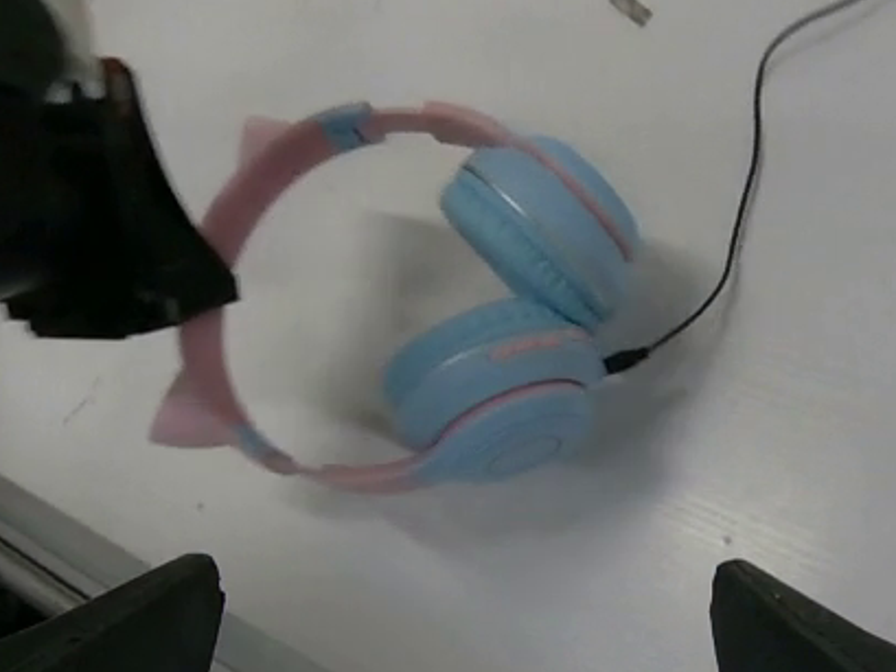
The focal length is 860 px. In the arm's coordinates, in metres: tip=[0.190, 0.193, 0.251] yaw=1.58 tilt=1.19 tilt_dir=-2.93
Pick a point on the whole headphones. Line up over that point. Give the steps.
Whole headphones: at (487, 395)
Where the gripper would land: (746, 653)
Offset right in the picture ≈ -0.067 m
Offset up in the picture ≈ 0.090 m
Picture right, in the arm's axes = (cos(yaw), sin(yaw)) = (cos(1.58), sin(1.58)) = (-0.009, 1.000)
Picture up, in the arm's axes = (-sin(yaw), cos(yaw)) = (-1.000, -0.009)
Move = offset right × picture right + offset up × picture up = -0.067 × (-0.009, 1.000) + 0.090 × (-1.000, -0.009) = (-0.089, -0.068) m
Goal = tip + move = (0.190, 0.193) + (-0.089, -0.068) = (0.101, 0.125) m
Length of the move = √((-0.089)² + (-0.068)²) = 0.112 m
Lined up before moving (within 0.02 m)? 0.112 ≥ 0.02, so no
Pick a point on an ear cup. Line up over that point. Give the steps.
Ear cup: at (498, 351)
Where the gripper would land: (746, 653)
Offset right in the picture ≈ -0.060 m
Offset up in the picture ≈ 0.105 m
Picture right, in the arm's axes = (cos(yaw), sin(yaw)) = (cos(1.58), sin(1.58)) = (-0.009, 1.000)
Picture up, in the arm's axes = (-sin(yaw), cos(yaw)) = (-1.000, -0.009)
Move = offset right × picture right + offset up × picture up = -0.060 × (-0.009, 1.000) + 0.105 × (-1.000, -0.009) = (-0.104, -0.061) m
Goal = tip + move = (0.190, 0.193) + (-0.104, -0.061) = (0.086, 0.132) m
Length of the move = √((-0.104)² + (-0.061)²) = 0.121 m
Lined up before moving (within 0.02 m)? 0.121 ≥ 0.02, so no
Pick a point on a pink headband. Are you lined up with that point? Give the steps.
Pink headband: at (200, 412)
Where the gripper would land: (746, 653)
Offset right in the picture ≈ -0.213 m
Offset up in the picture ≈ 0.106 m
Picture right, in the arm's axes = (cos(yaw), sin(yaw)) = (cos(1.58), sin(1.58)) = (-0.009, 1.000)
Picture up, in the arm's axes = (-sin(yaw), cos(yaw)) = (-1.000, -0.009)
Move = offset right × picture right + offset up × picture up = -0.213 × (-0.009, 1.000) + 0.106 × (-1.000, -0.009) = (-0.104, -0.214) m
Goal = tip + move = (0.190, 0.193) + (-0.104, -0.214) = (0.086, -0.021) m
Length of the move = √((-0.104)² + (-0.214)²) = 0.238 m
Lined up (within 0.02 m)? 0.238 ≥ 0.02, so no
